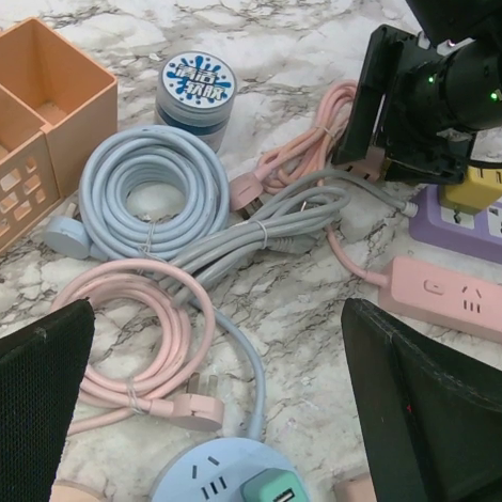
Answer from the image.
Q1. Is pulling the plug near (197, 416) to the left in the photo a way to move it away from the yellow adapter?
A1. yes

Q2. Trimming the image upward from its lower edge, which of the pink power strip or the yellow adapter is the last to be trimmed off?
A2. the yellow adapter

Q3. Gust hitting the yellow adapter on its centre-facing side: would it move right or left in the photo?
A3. right

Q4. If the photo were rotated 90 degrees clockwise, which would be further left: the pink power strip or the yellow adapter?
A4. the pink power strip

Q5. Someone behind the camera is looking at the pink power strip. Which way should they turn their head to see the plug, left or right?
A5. left

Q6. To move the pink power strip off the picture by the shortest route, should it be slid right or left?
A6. right

